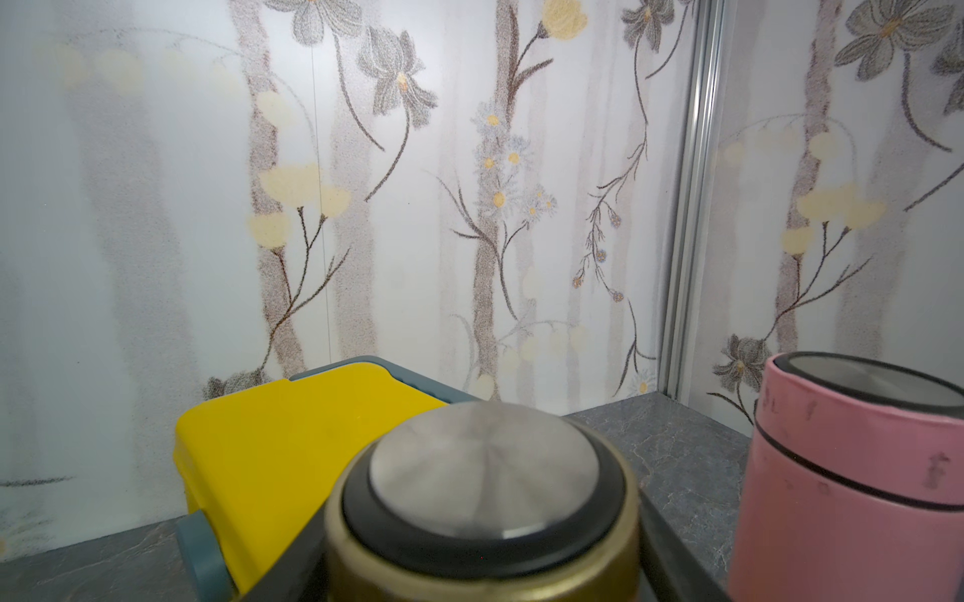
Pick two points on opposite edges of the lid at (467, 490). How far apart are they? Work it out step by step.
Real size ≈ 6.0 cm
Edge pixels: (344, 490), (624, 490)
Apparent size = 624 − 344 = 280 px
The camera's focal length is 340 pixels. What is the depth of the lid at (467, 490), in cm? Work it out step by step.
Depth = focal length × real size / apparent size = 340 × 6.0 / 280 = 7.3 cm
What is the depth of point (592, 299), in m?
0.574
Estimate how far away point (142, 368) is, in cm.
33.0
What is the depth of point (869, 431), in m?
0.120
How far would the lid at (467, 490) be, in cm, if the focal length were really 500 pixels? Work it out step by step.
Depth = focal length × real size / apparent size = 500 × 6.0 / 280 = 10.7 cm
